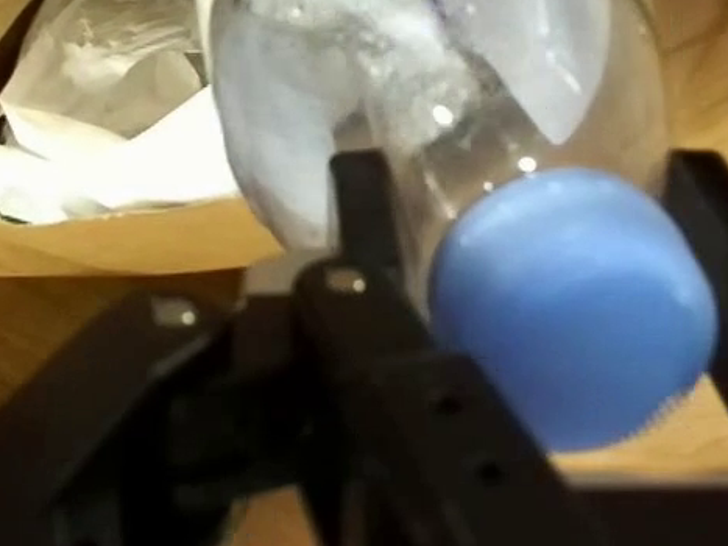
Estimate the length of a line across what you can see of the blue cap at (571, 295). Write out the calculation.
True size ≈ 3.3 cm
Opposite edges: (478, 201), (672, 398)
Size in pixels = √((672 − 478)² + (398 − 201)²) = 276 px
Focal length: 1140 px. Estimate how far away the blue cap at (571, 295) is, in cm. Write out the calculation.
Depth = focal length × true size ÷ size in pixels = 1140 × 3.3 ÷ 276 = 13.6 cm
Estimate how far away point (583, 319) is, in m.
0.13
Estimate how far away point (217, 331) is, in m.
0.12
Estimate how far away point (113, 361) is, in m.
0.11
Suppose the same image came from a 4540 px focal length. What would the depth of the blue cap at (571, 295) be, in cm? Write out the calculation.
Depth = focal length × true size ÷ size in pixels = 4540 × 3.3 ÷ 276 = 54.3 cm
